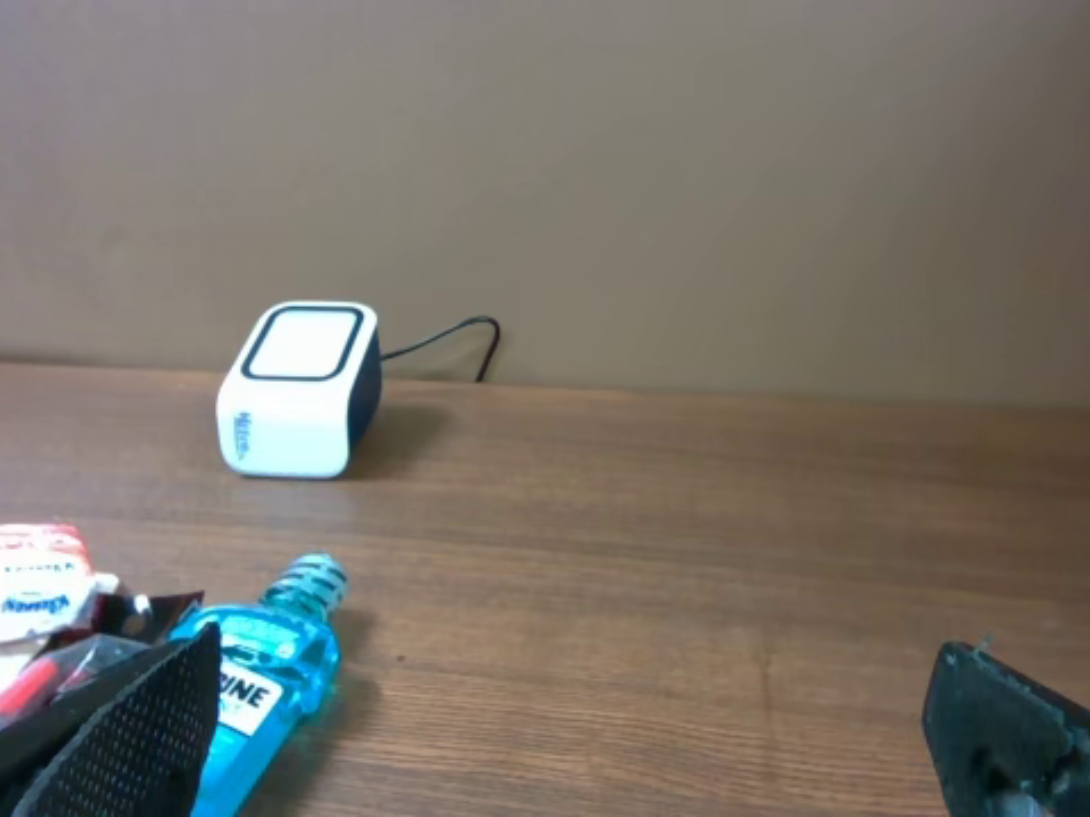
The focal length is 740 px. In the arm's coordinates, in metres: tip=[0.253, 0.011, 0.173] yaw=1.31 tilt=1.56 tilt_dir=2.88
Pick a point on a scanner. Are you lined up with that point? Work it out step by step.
Scanner: pixel (300, 391)
Spot straight below the gripper: below the image
Gap right in the image ~ -0.178 m
Gap up in the image ~ 0.368 m
Image right, in the arm's axes = (cos(yaw), sin(yaw)) = (cos(1.31), sin(1.31)) = (0.258, 0.966)
Image up, in the arm's axes = (-sin(yaw), cos(yaw)) = (-0.966, 0.258)
Move = gap right * image right + gap up * image up = -0.178 * (0.258, 0.966) + 0.368 * (-0.966, 0.258) = (-0.401, -0.077) m
Goal = tip + move = (0.253, 0.011) + (-0.401, -0.077) = (-0.148, -0.066) m
Length of the move = sqrt((-0.401)**2 + (-0.077)**2) = 0.408 m
Lined up (within 0.02 m)? 0.408 >= 0.02, so no
